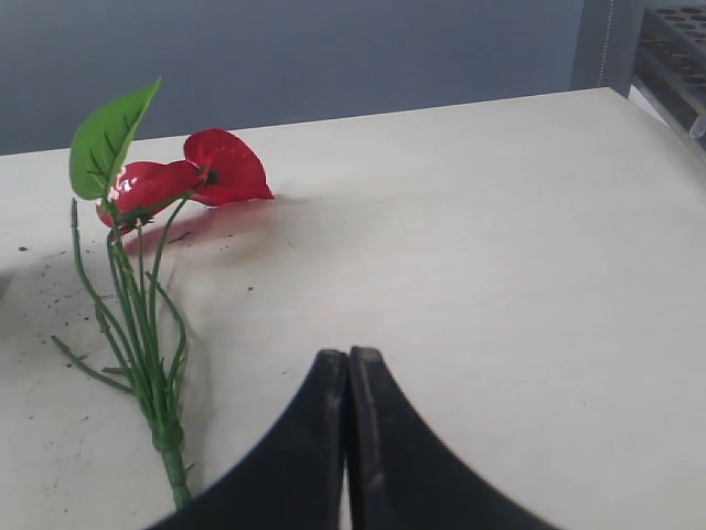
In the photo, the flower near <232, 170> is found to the left of the gripper.
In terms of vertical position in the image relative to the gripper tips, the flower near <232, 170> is further up.
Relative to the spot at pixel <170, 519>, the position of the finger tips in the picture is higher.
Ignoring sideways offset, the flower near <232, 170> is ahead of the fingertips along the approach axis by 37.9 centimetres.
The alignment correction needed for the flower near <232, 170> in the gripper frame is 10.1 centimetres left and 3.8 centimetres down.
